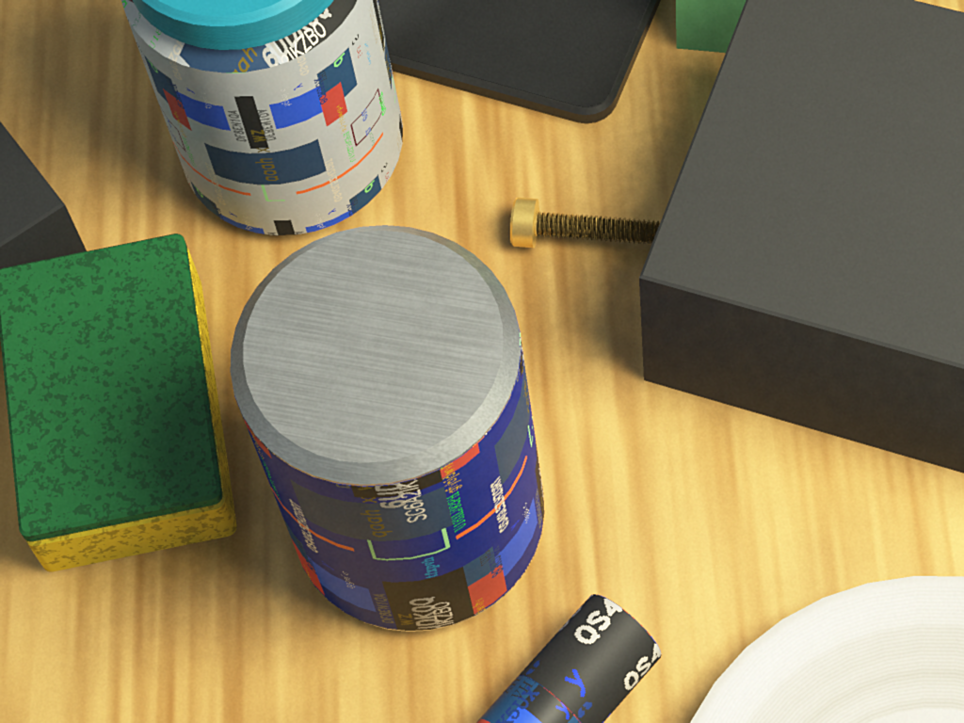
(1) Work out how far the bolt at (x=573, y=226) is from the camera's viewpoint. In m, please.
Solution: 0.710
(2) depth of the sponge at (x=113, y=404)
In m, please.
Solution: 0.673
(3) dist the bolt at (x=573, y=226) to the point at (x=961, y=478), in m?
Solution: 0.139
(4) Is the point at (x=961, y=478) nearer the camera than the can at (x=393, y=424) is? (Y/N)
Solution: N
